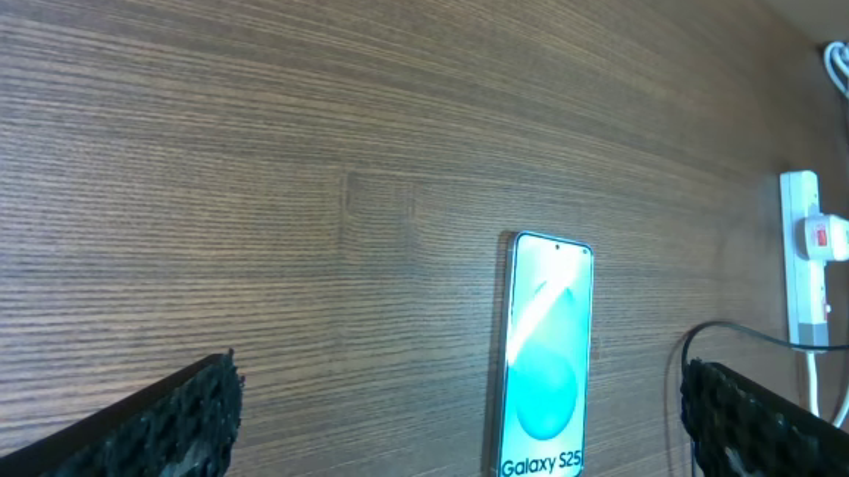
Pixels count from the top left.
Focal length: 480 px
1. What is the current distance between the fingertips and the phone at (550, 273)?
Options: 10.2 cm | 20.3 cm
20.3 cm
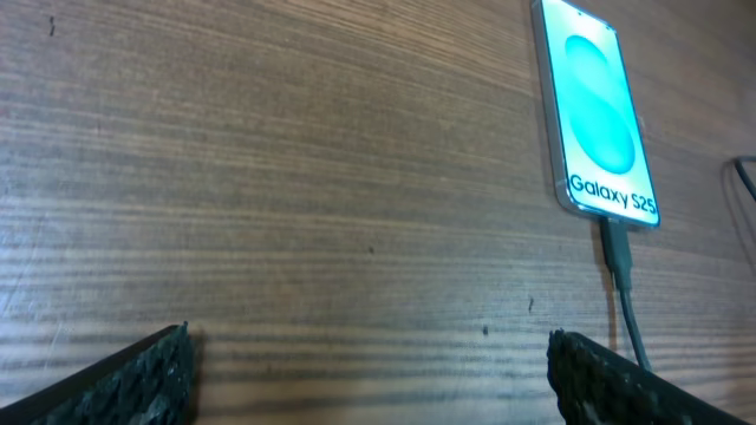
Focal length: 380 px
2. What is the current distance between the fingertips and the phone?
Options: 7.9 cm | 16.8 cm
16.8 cm
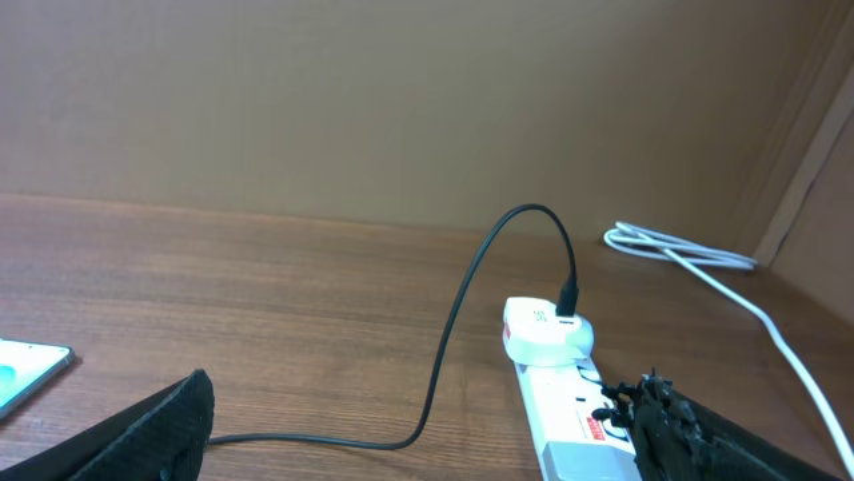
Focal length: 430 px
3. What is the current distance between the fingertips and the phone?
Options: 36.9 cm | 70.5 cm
36.9 cm
